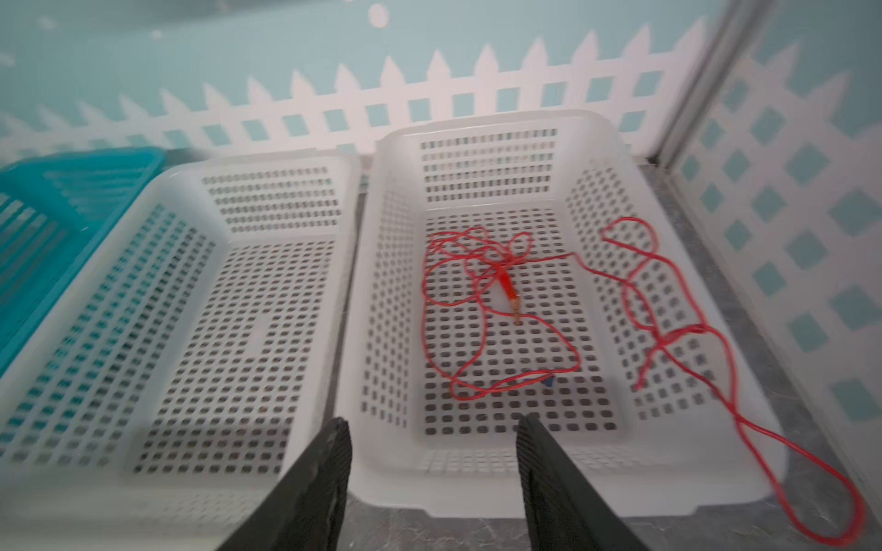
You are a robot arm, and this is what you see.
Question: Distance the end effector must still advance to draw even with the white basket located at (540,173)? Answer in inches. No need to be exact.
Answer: Counting only the direction the gripper points, the white basket located at (540,173) is ahead of the jaw tips by 13 inches.

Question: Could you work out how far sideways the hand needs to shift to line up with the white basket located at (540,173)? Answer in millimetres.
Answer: The off-center distance of the white basket located at (540,173) from the gripper centerline is 143 millimetres to the right.

